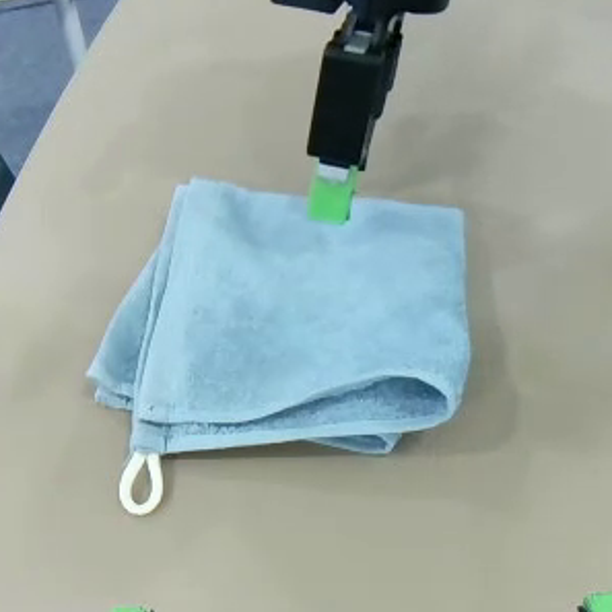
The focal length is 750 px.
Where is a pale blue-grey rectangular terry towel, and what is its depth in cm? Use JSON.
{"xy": [270, 324], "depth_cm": 41.5}
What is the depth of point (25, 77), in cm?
215.2
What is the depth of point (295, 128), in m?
0.516
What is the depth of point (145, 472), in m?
0.368
